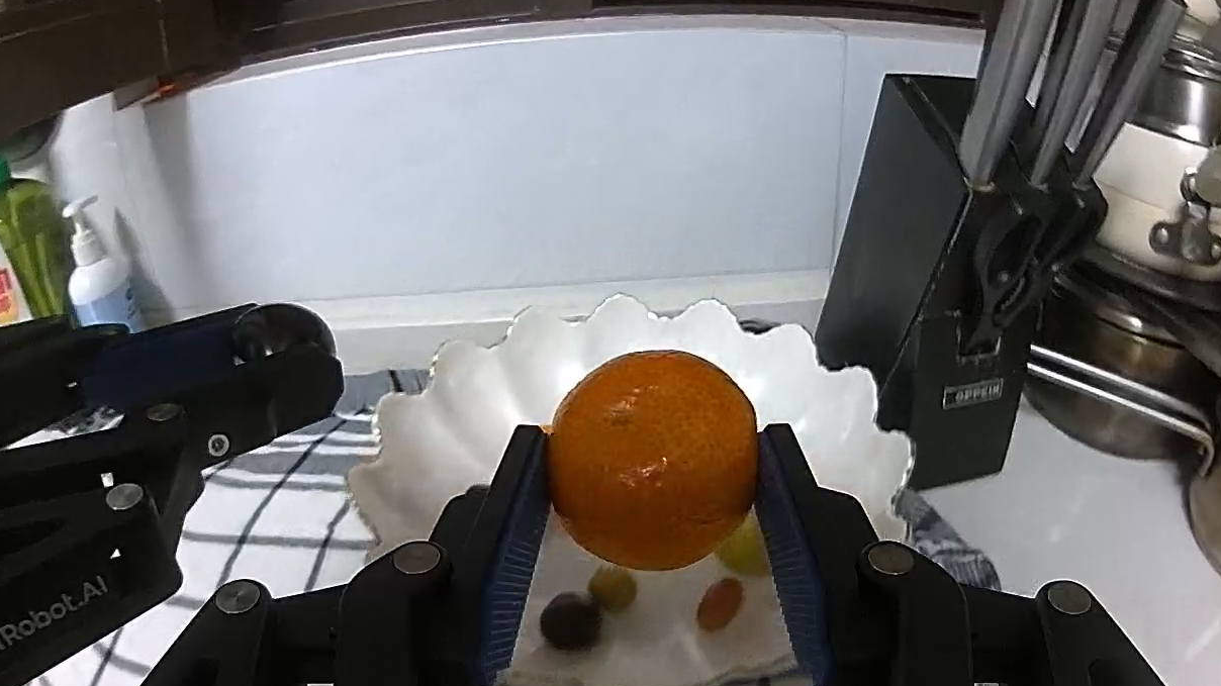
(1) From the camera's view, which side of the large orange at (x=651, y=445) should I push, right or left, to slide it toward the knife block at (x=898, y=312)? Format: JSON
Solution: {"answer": "left"}
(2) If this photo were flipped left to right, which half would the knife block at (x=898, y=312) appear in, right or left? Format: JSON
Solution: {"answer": "left"}
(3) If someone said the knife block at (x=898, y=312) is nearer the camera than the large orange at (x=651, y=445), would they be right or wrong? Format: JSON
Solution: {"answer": "wrong"}
